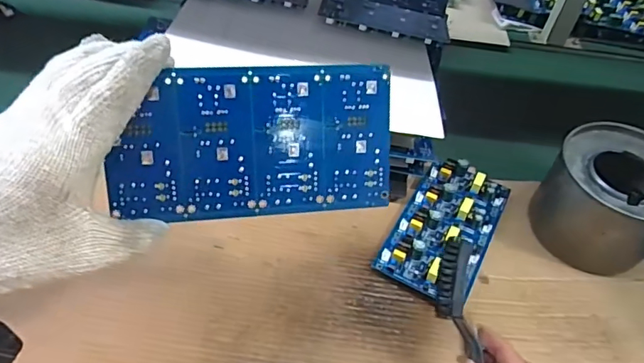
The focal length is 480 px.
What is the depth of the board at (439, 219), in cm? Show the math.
Endpoints: (479, 171), (414, 290)
Actual span: about 15.9 cm
Span in pixels = sqrt((479 - 414)^2 + (290 - 171)^2) = 136 px
Depth = focal length * actual span / span in pixels = 480 * 15.9 / 136 = 56.1 cm
